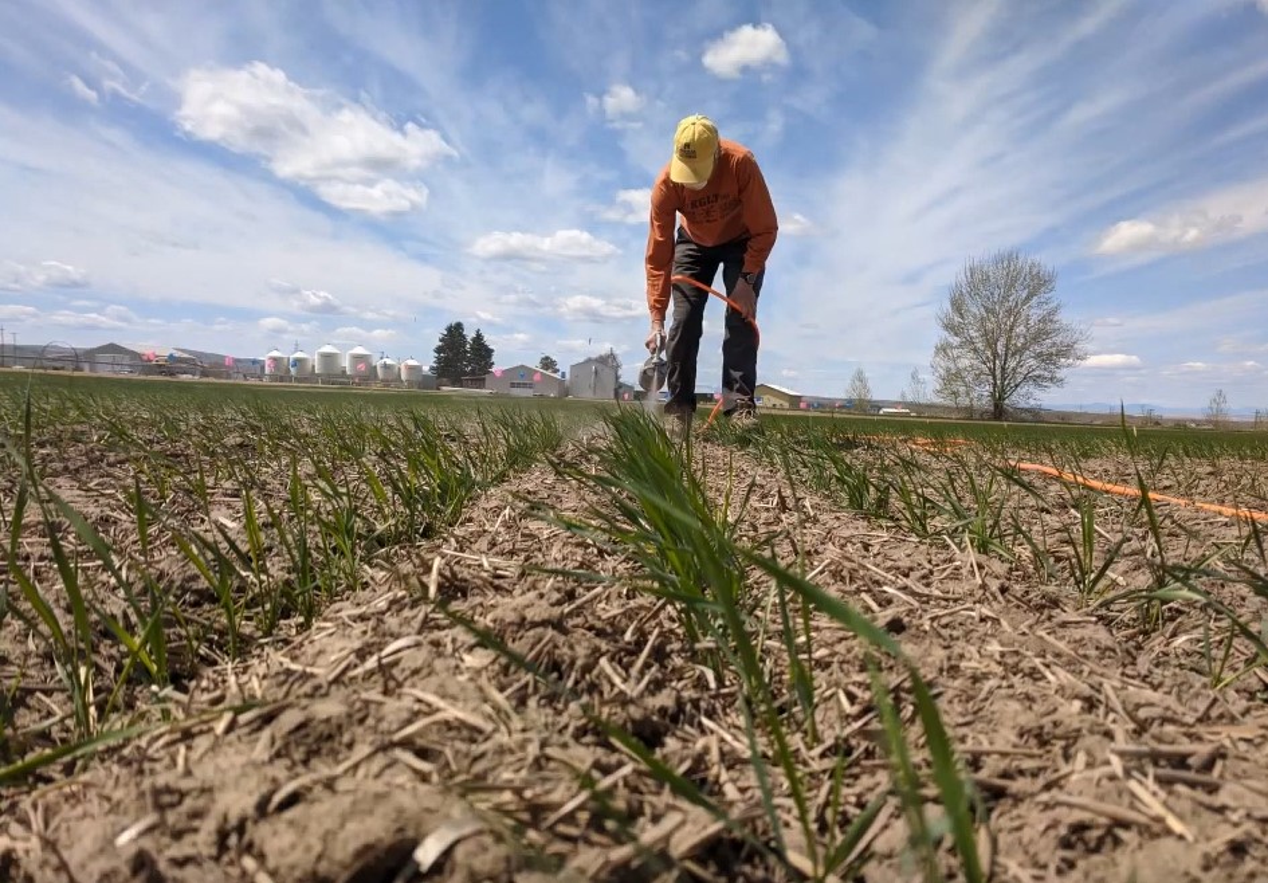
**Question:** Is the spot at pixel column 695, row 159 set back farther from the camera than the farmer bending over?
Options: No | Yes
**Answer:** No

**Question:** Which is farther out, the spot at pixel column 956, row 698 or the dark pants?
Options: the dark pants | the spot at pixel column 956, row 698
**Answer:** the dark pants

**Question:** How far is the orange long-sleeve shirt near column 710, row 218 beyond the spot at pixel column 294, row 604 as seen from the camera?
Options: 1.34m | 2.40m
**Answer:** 2.40m

